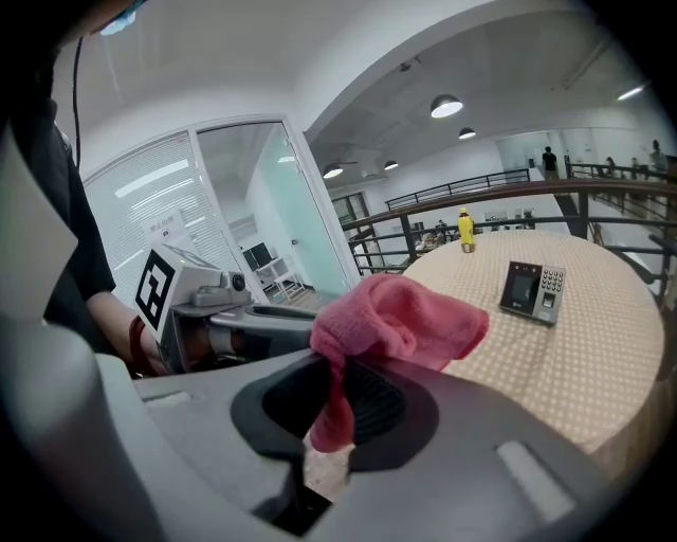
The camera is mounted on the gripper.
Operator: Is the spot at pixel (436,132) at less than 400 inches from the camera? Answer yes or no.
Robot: yes
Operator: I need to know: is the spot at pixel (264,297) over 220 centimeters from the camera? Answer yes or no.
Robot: no
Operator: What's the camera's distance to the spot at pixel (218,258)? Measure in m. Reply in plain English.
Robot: From the lens, the spot at pixel (218,258) is about 1.158 meters away.
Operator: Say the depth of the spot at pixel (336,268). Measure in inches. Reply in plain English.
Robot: Seen from the camera, the spot at pixel (336,268) lies at a depth of 82.0 inches.
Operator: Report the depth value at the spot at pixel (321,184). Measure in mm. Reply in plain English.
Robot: The spot at pixel (321,184) lies at roughly 1711 millimeters from the camera.
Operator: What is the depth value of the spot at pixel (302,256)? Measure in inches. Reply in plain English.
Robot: The spot at pixel (302,256) sits 106.4 inches from the camera.
